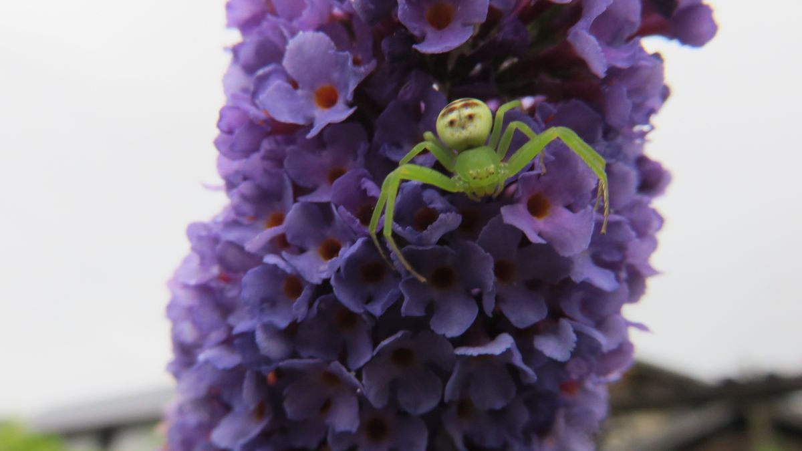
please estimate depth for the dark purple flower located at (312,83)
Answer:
8.9 centimetres.
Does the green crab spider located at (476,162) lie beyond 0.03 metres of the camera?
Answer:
Yes.
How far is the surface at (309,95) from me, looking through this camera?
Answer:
8.9 centimetres.
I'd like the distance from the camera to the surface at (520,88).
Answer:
9.3 centimetres.
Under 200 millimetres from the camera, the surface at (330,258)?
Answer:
Yes.
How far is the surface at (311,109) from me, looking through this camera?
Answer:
8.9 centimetres.
